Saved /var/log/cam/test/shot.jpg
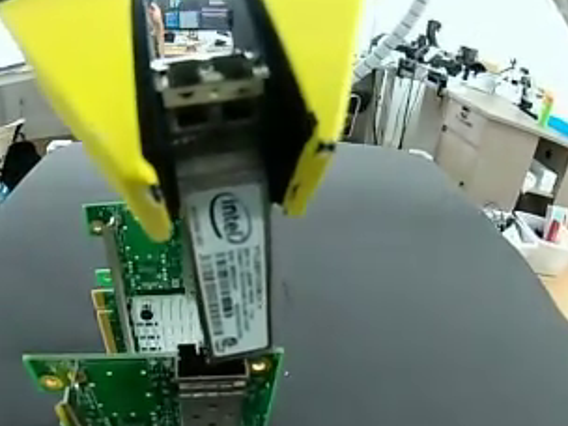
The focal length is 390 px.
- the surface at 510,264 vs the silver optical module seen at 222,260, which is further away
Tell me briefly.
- The surface at 510,264, by depth.
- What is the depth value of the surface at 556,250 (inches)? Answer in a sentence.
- Its depth is about 71.8 inches.
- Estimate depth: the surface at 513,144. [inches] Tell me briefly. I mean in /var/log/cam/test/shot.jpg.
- Roughly 71.2 inches.
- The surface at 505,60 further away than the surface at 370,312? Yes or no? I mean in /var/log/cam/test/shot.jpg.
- yes
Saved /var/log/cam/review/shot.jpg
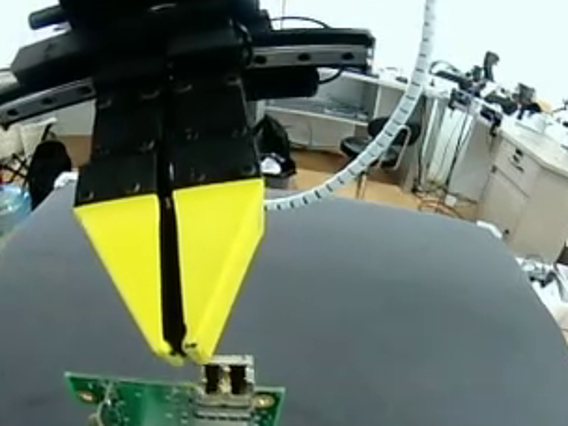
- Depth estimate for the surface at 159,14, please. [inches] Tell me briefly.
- About 4.8 inches from the camera.
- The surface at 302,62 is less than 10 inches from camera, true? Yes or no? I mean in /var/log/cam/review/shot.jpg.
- yes
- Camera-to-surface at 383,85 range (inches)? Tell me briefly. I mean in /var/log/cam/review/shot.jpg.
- Roughly 90.7 inches.
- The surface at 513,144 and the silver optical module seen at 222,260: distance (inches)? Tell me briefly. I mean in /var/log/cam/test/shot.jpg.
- About 85.4 inches.
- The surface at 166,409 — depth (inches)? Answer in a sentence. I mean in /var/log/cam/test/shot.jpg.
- It's roughly 3.8 inches from the lens.
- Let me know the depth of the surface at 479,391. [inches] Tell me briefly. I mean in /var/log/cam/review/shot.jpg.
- Close to 11.9 inches.
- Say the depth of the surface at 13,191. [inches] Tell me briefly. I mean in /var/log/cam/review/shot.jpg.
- 48.8 inches or so.
